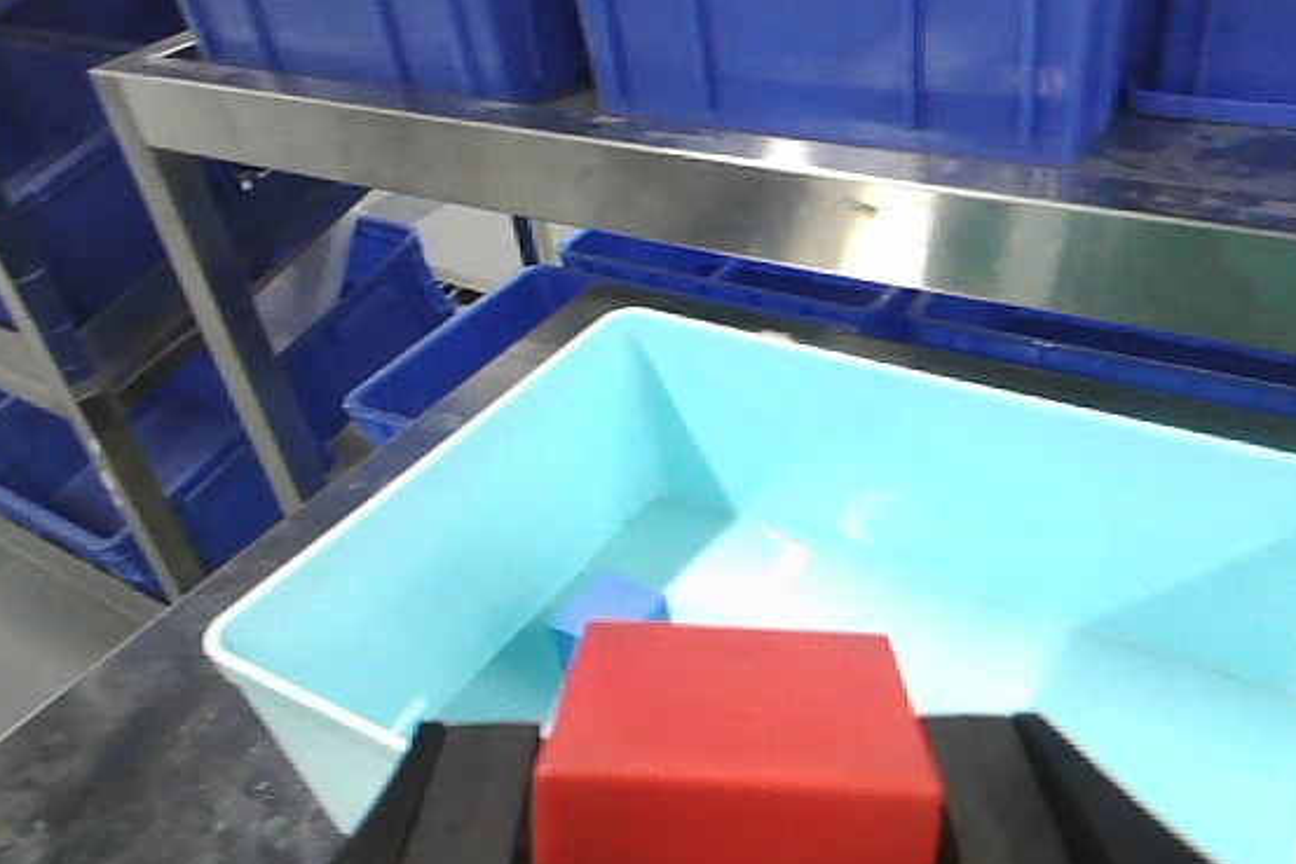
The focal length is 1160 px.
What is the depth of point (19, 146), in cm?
112.8
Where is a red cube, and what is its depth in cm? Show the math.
Pixel: (730, 813)
Endpoints: (530, 852), (938, 852)
Apparent size = 938 − 530 = 408 px
Actual size ≈ 3.3 cm
Distance from the camera = focal length × actual size / apparent size = 1160 × 3.3 / 408 = 9.4 cm
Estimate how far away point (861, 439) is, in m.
0.478
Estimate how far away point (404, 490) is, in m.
0.439
